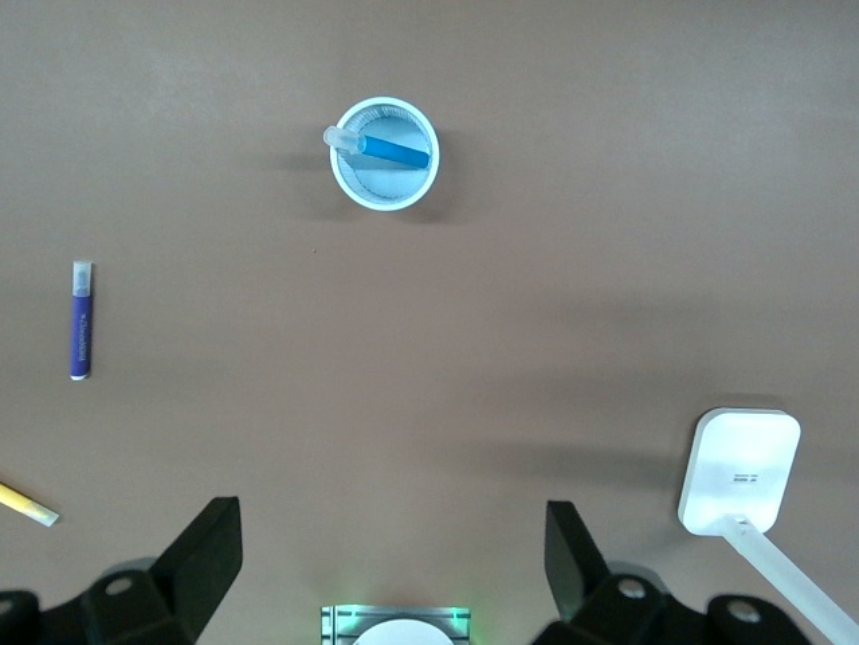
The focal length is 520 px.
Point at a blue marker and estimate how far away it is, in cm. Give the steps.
Pixel: (82, 269)
Endpoints: (79, 379), (83, 262)
Size in the image = sqrt((83 - 79)^2 + (379 - 262)^2) = 117 px
Real size: about 12.9 cm
Depth = focal length * real size / size in the image = 520 * 12.9 / 117 = 57.3 cm
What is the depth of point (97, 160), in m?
0.512
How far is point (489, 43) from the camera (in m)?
0.494
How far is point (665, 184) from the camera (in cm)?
53.6
